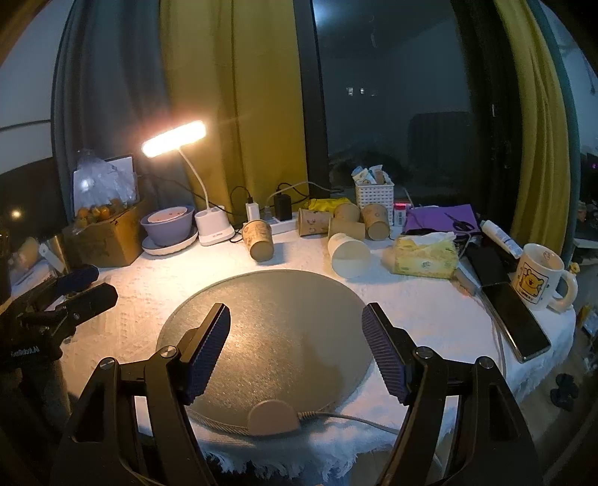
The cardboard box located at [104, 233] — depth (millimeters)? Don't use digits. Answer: four hundred thirty-four millimetres
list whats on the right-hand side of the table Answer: Tissue pack, purple item, white tube, phone, cartoon bear mug
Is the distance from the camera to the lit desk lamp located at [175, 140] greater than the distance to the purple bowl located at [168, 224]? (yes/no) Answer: no
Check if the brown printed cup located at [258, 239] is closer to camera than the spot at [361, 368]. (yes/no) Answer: no
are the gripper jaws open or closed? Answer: Open
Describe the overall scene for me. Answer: A table with a white cloth stands by a dark window with yellow and grey-blue curtains. A round grey mat lies in the middle, with paper cups, a lamp, a tissue pack, a phone, a mug and other clutter around the back and sides. Two black gripper fingers reach in from the bottom, and another black device is at the left.
